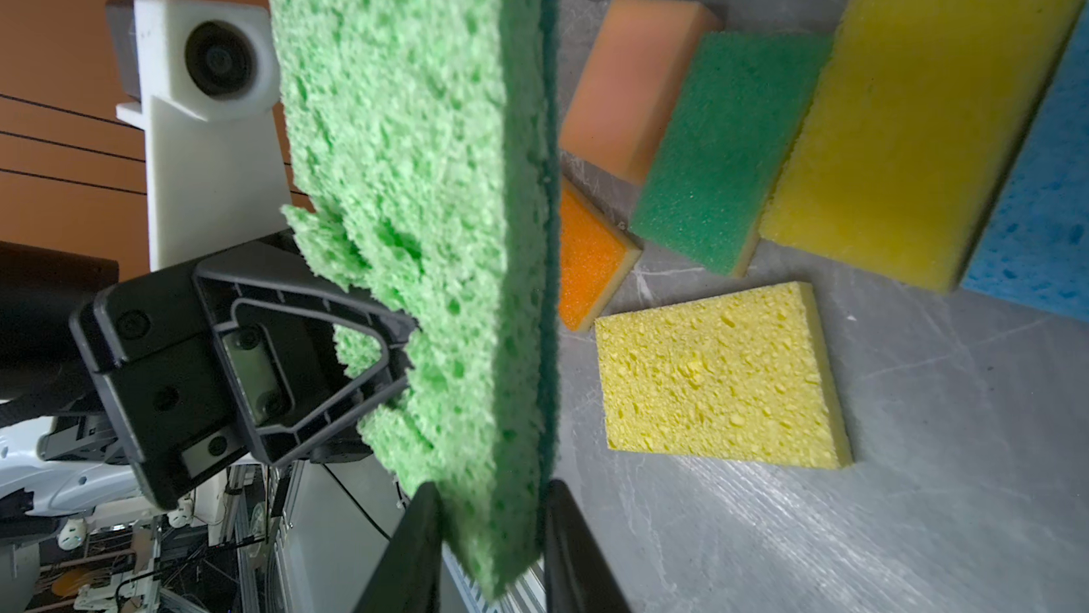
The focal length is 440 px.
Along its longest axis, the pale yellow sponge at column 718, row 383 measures 5 inches.
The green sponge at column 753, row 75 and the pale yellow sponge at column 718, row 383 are 6 inches apart.
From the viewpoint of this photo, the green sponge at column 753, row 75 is 9 inches away.
